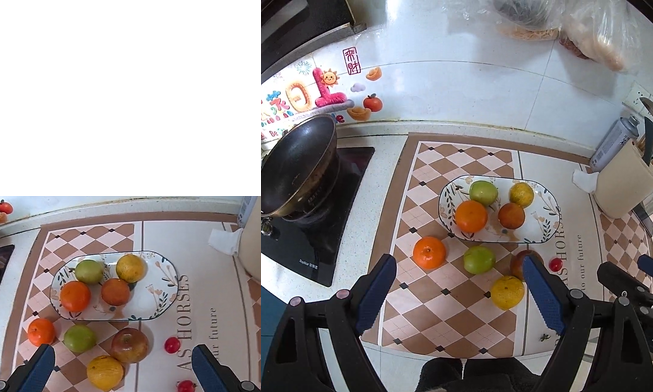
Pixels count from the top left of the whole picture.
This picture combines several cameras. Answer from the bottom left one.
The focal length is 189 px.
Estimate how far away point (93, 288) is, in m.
0.411
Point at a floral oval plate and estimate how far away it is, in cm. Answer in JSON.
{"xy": [160, 282], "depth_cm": 38.8}
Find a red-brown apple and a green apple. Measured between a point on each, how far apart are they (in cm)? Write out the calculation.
Red-brown apple: at (130, 345), depth: about 29.8 cm
Green apple: at (79, 338), depth: about 32.9 cm
Offset across the image: about 9.0 cm
Depth offset = 32.9 - 29.8 = 3.1 cm
Straight-line distance = sqrt(offset across the image^2 + depth offset^2) = sqrt(9.0^2 + 3.1^2) = 9.5 cm
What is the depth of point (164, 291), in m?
0.377
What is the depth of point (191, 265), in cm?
40.3
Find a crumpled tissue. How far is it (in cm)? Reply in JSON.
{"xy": [222, 241], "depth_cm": 40.4}
